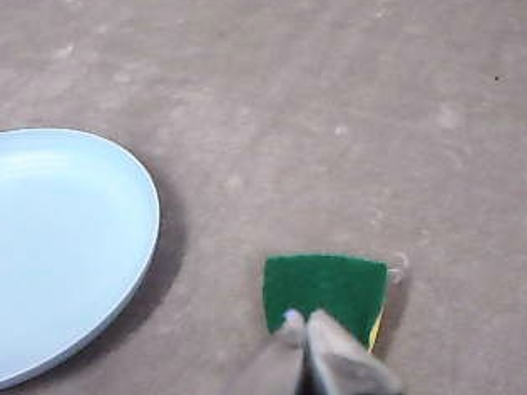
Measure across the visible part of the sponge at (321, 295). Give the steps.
Actual size ≈ 6.4 cm
Edges: (263, 286), (382, 306)
Size in pixels = √((382 − 263)² + (306 − 286)²) = 121 px
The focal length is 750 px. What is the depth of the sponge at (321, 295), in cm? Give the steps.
Depth = focal length × actual size ÷ size in pixels = 750 × 6.4 ÷ 121 = 39.7 cm
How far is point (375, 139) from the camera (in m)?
0.521
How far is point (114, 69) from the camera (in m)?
0.603
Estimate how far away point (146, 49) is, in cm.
61.9
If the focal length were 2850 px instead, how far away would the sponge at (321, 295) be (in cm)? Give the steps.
Depth = focal length × actual size ÷ size in pixels = 2850 × 6.4 ÷ 121 = 150.7 cm
